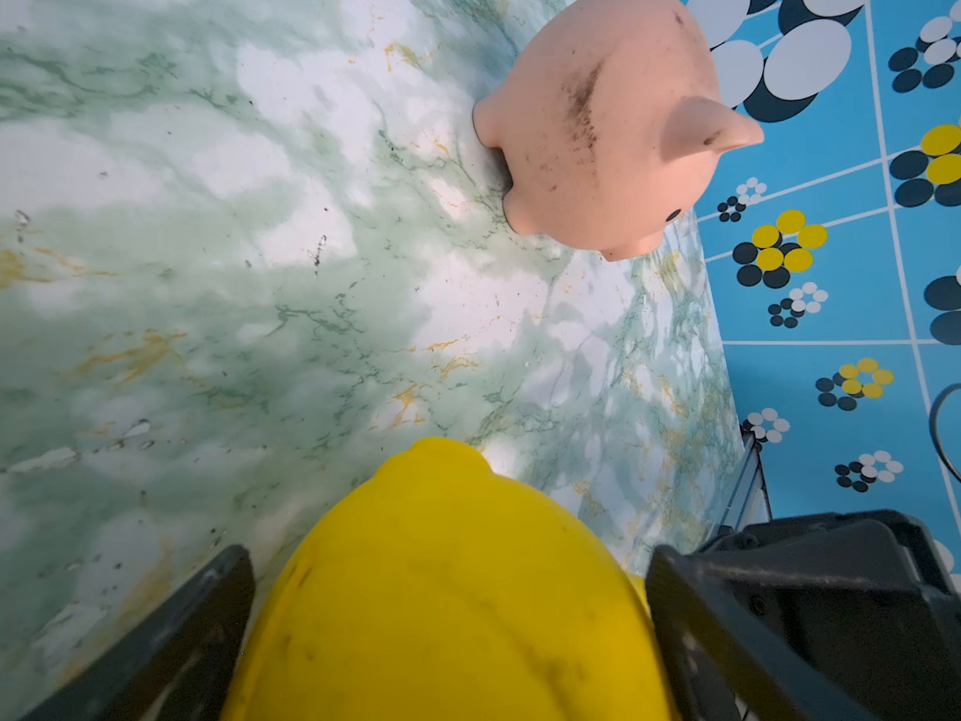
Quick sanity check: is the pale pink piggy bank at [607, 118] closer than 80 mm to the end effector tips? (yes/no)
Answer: no
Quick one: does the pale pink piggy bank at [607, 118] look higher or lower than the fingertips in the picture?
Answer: higher
